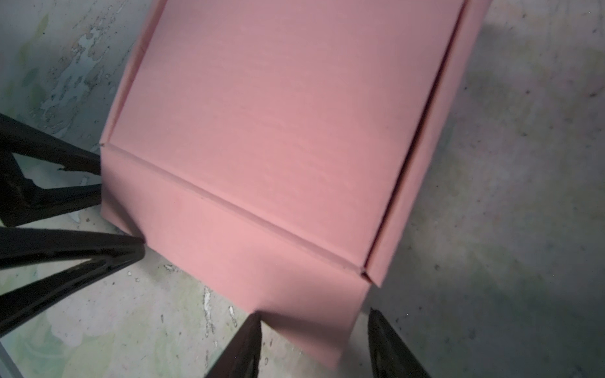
Input: Tell me how far it is between the spot at pixel [355, 64] and the box @ [281, 111]. (Unit: inches) Return JSON.
Output: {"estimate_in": 1.3}
Input: How far is the spot at pixel [511, 211] from the spot at pixel [558, 32]? (Unit: inches) Return JSON.
Output: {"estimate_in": 3.3}
Input: How far does the camera sit from the box @ [281, 111]? (Unit: inches) Return JSON.
Output: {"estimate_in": 3.6}
Input: Taking depth into account, what's the distance between the spot at pixel [120, 161] and the spot at pixel [286, 280]? (Unit: inches) Return JSON.
Output: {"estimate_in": 4.1}
Input: how far apart the spot at pixel [97, 239] and the spot at pixel [119, 46]
(Unit: inches) Return JSON.
Output: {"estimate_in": 7.1}
Input: Would the spot at pixel [119, 46] be more than 5 in from the camera in this shot? Return JSON.
Output: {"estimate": true}
